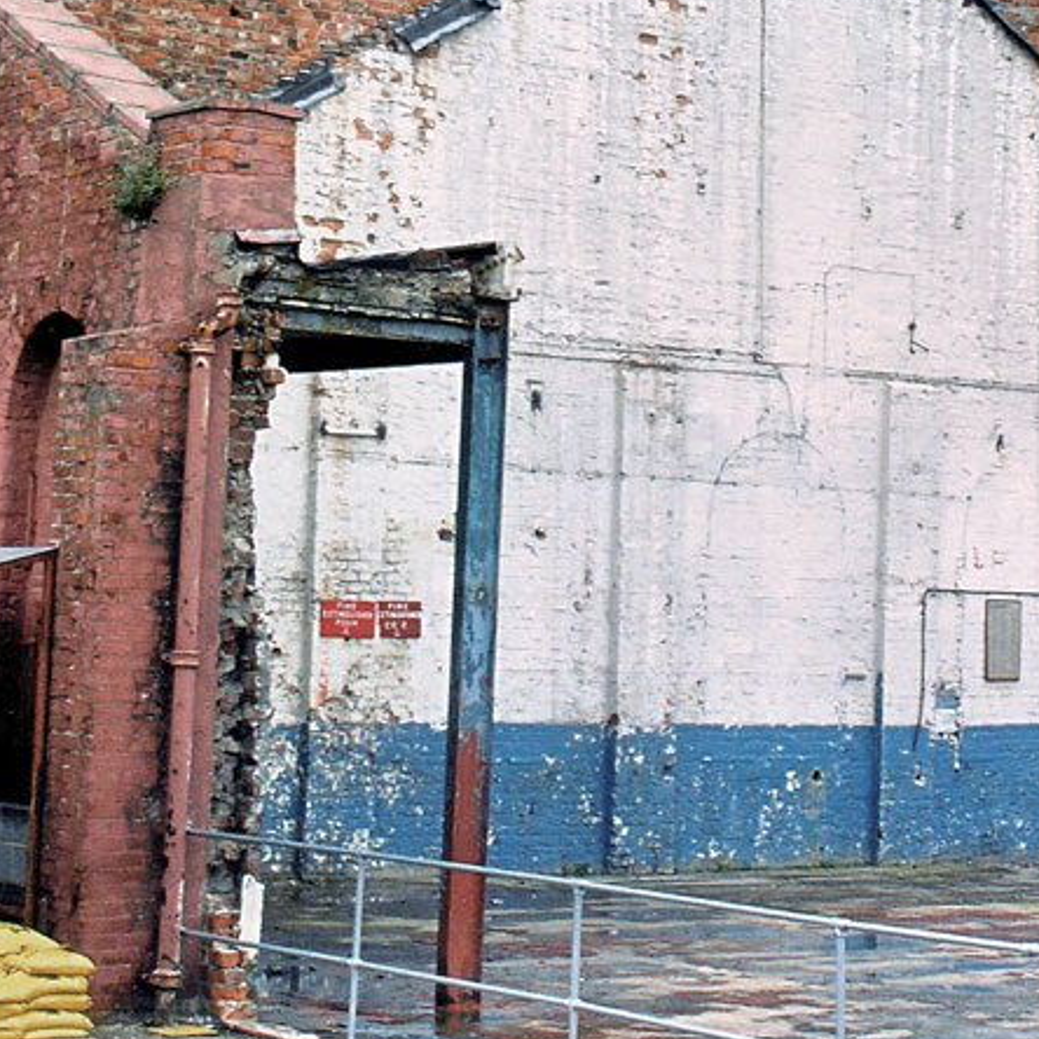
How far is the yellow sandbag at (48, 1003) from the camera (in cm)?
1177.3
